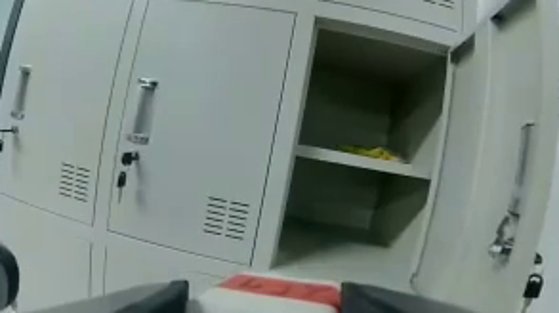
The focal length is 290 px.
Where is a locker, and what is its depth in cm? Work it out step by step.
Position in the image: (207, 83)
Edges: (175, 247), (221, 5)
Size in the image = √((221 − 175)² + (247 − 5)²) = 246 px
Physical size ≈ 41.6 cm
Distance = focal length × physical size / size in the image = 290 × 41.6 / 246 = 49.0 cm
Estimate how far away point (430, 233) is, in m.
0.427
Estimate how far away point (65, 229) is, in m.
0.480
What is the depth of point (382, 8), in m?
0.439
